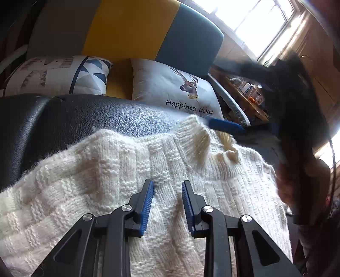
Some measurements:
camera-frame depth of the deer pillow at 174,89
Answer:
about 0.510m
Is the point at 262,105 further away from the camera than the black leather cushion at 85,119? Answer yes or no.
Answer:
yes
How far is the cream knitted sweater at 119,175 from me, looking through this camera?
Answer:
about 0.098m
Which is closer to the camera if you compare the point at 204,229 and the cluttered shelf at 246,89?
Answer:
the point at 204,229
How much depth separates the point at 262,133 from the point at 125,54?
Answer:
about 0.349m
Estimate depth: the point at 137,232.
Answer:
about 0.062m
